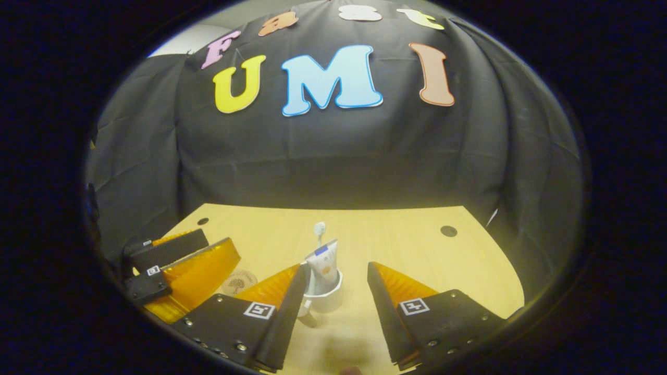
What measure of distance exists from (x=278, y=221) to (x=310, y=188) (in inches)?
7.87

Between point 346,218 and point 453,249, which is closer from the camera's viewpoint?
point 453,249

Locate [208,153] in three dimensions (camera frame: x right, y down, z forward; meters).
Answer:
(-0.620, -0.213, 0.629)

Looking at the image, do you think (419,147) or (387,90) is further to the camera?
(419,147)

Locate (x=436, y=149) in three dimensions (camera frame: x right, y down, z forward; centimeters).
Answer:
(37.3, -17.4, 50.6)

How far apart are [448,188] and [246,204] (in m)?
0.904

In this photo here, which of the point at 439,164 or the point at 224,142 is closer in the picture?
the point at 439,164

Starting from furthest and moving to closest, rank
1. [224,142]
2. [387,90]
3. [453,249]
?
[224,142], [387,90], [453,249]

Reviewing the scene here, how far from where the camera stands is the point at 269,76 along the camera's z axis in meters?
0.465

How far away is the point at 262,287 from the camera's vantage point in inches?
3.66

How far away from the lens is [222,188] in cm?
70.1

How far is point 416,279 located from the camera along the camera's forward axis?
266 millimetres

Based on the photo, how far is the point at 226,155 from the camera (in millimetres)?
624

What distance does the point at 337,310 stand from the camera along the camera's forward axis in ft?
0.738

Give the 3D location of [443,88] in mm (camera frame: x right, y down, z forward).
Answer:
(392, -422, 381)

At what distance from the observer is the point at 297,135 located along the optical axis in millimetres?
558

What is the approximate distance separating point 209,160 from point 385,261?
873 mm

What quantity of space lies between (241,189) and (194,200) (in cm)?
43.0

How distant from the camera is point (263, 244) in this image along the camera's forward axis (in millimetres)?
405

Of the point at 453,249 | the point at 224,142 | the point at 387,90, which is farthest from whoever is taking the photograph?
the point at 224,142

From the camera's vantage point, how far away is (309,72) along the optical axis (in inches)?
17.56

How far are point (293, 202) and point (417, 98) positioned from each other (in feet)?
2.156

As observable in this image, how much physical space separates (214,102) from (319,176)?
0.663 m
